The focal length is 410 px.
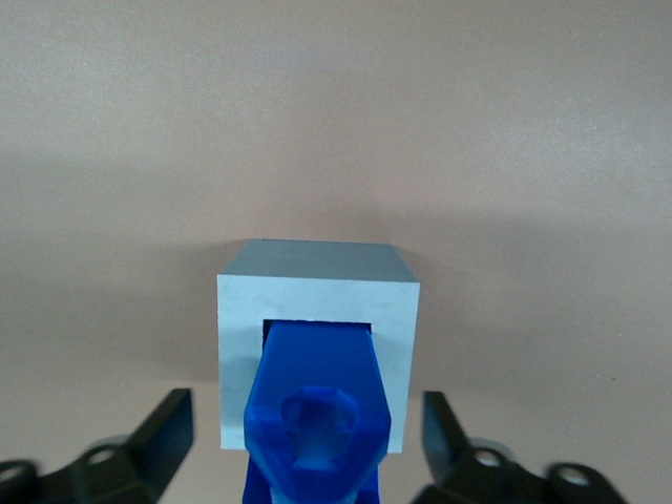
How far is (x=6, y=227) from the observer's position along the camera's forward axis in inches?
9.58

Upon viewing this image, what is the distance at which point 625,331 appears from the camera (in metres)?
0.278

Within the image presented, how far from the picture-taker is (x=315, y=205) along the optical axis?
248 mm

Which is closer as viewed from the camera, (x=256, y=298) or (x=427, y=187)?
(x=256, y=298)

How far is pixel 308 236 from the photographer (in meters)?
0.254

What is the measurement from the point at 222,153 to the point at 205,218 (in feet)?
0.134

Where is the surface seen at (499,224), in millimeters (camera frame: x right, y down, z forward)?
(101, -18, 257)

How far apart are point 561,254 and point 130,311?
0.282m

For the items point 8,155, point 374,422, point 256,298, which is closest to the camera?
point 374,422

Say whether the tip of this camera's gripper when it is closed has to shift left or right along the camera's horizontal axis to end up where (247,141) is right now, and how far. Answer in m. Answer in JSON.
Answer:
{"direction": "left", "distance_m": 0.045}

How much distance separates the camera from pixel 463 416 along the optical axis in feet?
0.948

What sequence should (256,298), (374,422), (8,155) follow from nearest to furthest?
1. (374,422)
2. (256,298)
3. (8,155)

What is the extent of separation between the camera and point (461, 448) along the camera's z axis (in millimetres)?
104

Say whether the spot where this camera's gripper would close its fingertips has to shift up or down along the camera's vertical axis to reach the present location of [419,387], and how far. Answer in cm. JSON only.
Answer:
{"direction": "down", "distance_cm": 4.1}

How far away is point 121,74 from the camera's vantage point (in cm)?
22.6

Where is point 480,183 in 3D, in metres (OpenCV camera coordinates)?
(0.086, -0.043, 0.250)

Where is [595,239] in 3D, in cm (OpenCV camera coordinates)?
(16.6, -0.8, 26.2)

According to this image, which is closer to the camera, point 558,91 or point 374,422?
point 374,422

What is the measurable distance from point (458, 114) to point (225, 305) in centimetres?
17.1

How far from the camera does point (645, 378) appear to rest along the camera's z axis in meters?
0.288

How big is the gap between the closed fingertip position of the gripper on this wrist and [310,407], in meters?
0.016

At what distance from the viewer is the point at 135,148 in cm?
23.6

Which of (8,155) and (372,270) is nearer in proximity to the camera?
(372,270)

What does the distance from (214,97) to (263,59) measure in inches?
1.38

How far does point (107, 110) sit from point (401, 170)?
17.4cm

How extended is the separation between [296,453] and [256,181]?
0.538 ft

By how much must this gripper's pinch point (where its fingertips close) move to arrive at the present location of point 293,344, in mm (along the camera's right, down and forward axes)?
(-9, -16, 9)
